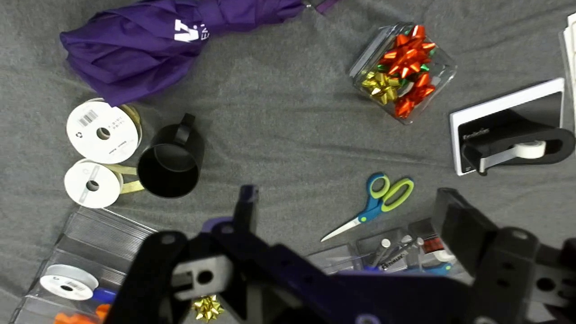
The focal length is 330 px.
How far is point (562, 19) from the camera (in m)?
0.520
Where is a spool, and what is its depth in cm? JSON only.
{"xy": [102, 126], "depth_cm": 49.6}
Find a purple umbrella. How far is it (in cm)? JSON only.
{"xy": [135, 47], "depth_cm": 40.0}
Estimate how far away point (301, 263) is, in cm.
9.0
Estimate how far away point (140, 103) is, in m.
0.501
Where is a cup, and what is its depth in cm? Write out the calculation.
Position in the image: (168, 167)
Opposite edges: (152, 193), (195, 130)
Span in pixels = sqrt((195 - 152)^2 + (193 - 130)^2) = 76 px
True span ≈ 10.9 cm
Distance = focal length * true span / span in pixels = 330 * 10.9 / 76 = 47.3 cm
